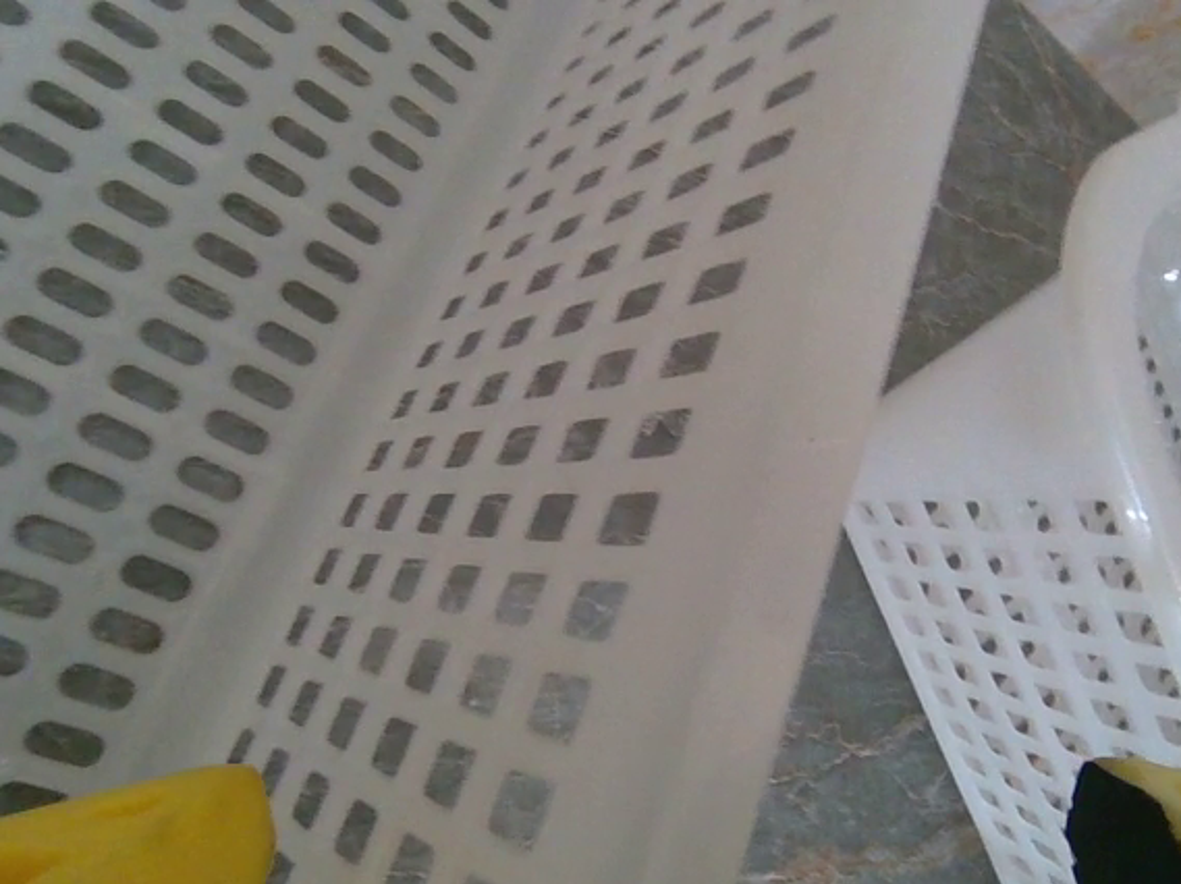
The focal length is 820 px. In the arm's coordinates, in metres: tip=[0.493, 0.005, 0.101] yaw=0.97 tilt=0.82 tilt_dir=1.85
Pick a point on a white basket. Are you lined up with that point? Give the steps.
White basket: pixel (370, 548)
Spot straight below the gripper: (442, 730)
Error right in the picture: about -0.021 m
Error up in the picture: about 0.033 m
Picture right, in the arm's axes = (cos(yaw), sin(yaw)) = (cos(0.97), sin(0.97)) = (0.565, 0.825)
Picture up, in the arm's axes = (-sin(yaw), cos(yaw)) = (-0.825, 0.565)
Move = error right * picture right + error up * picture up = -0.021 * (0.565, 0.825) + 0.033 * (-0.825, 0.565) = (-0.039, 0.001) m
Goal = tip + move = (0.493, 0.005) + (-0.039, 0.001) = (0.454, 0.006) m
Length of the move = sqrt((-0.039)^2 + 0.001^2) = 0.039 m
Lined up (within 0.02 m)? 0.039 >= 0.02, so no
